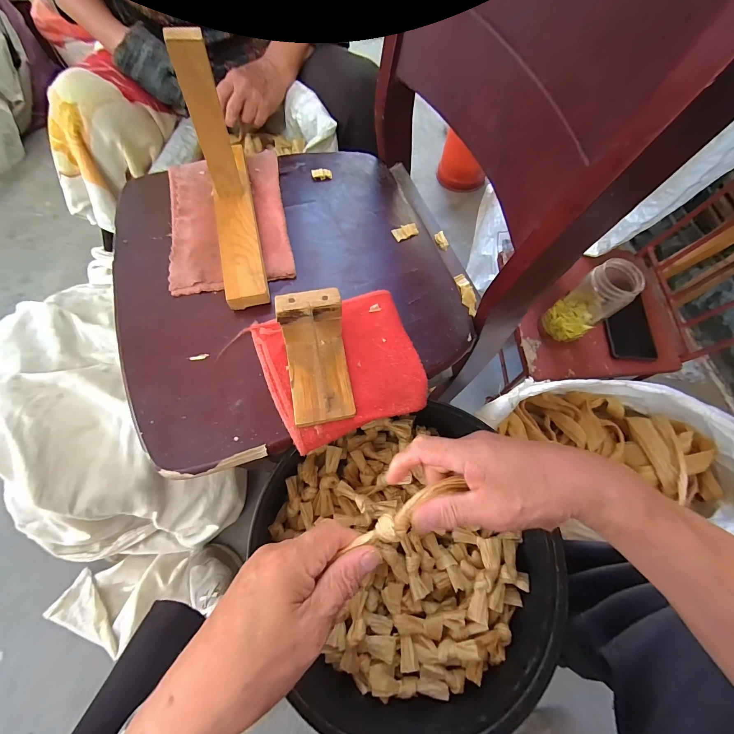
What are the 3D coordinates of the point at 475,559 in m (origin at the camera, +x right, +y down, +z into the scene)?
(0.133, 0.235, 0.395)

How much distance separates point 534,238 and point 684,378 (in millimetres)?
903

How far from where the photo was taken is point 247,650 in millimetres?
172

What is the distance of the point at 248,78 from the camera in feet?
1.79

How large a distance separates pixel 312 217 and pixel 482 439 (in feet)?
1.20

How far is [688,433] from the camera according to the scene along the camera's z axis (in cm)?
54.0

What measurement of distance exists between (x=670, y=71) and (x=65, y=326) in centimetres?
77.8

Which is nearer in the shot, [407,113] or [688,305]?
[407,113]

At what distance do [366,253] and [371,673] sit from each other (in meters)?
0.48

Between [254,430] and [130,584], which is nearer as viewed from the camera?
[254,430]

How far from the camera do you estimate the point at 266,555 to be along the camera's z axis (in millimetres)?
206

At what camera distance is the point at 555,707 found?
1.931ft

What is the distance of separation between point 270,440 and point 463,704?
0.33m

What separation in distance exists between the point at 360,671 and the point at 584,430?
514 millimetres

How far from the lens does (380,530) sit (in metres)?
0.24

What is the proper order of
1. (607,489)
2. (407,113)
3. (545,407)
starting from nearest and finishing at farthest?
(607,489) < (407,113) < (545,407)

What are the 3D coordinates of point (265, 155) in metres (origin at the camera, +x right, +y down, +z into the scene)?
(-0.154, -0.320, 0.490)

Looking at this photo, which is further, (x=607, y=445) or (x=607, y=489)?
(x=607, y=445)

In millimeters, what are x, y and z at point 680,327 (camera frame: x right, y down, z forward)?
(546, -68, 564)

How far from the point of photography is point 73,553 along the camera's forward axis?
606 millimetres

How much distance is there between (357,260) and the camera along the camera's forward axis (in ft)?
1.41

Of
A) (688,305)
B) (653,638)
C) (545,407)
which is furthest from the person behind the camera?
(688,305)

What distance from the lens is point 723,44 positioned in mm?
150
